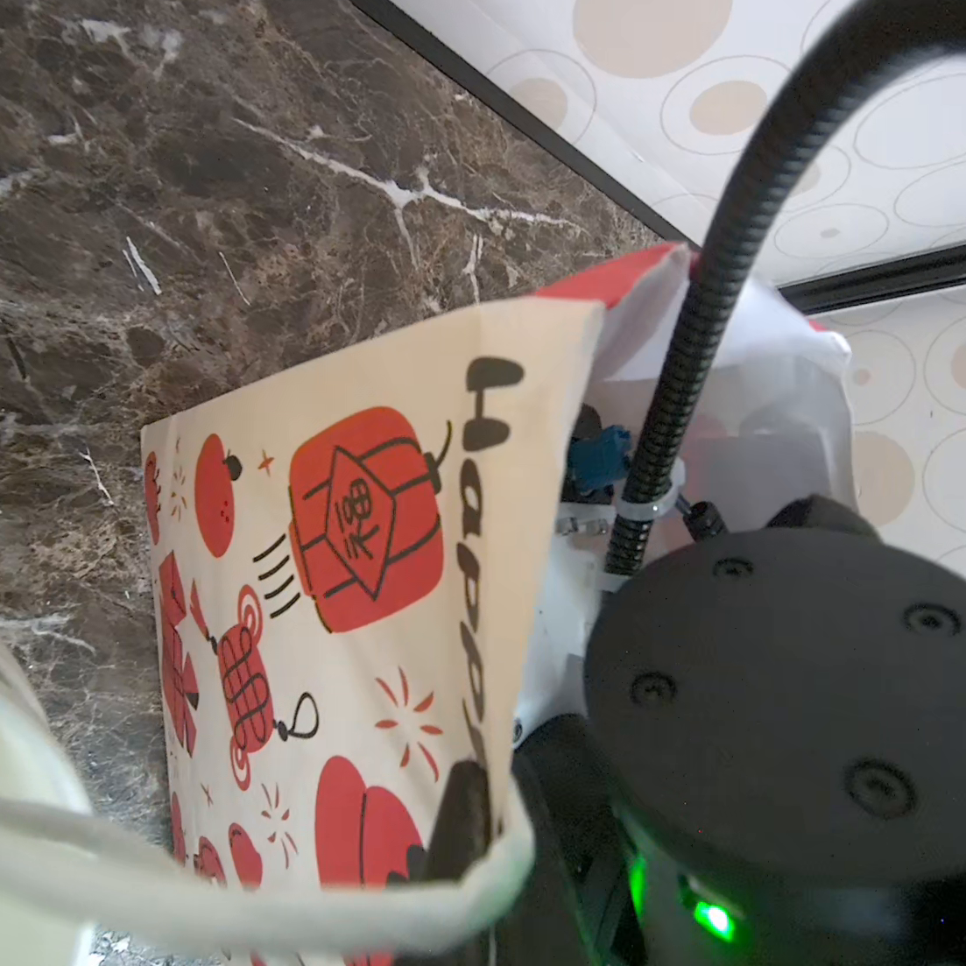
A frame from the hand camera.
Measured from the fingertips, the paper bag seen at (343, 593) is 5.4 cm away.
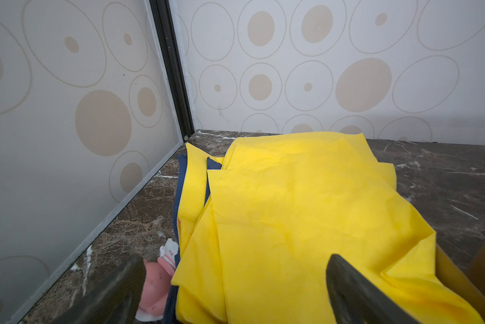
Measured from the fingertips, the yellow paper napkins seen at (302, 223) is 11.3 cm away.
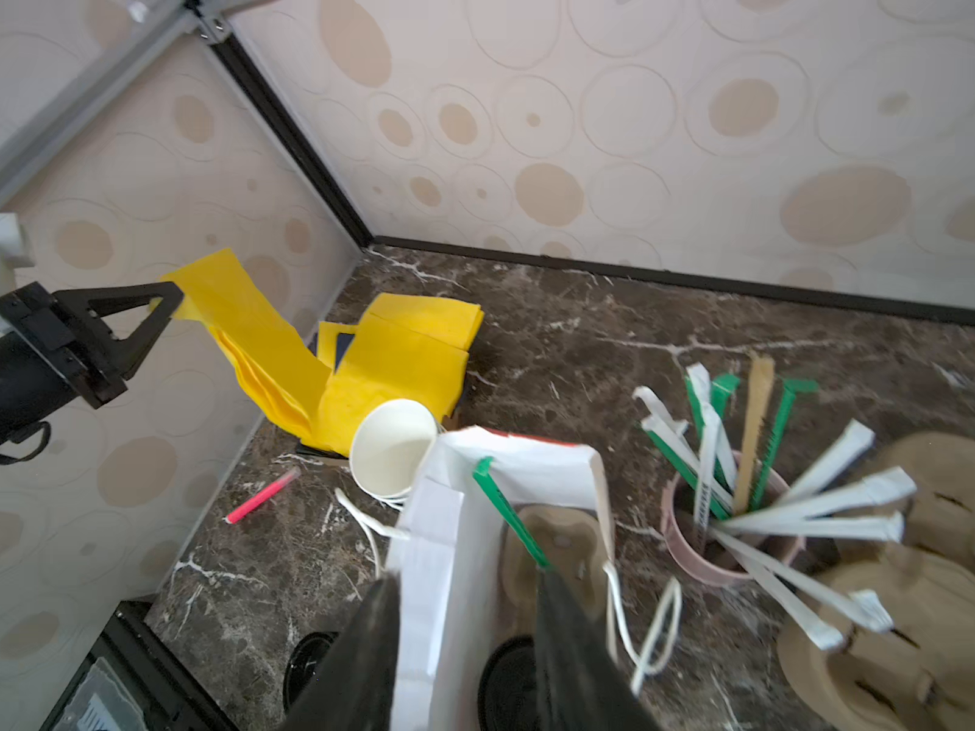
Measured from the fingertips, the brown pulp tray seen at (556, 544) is 39.6 cm away.
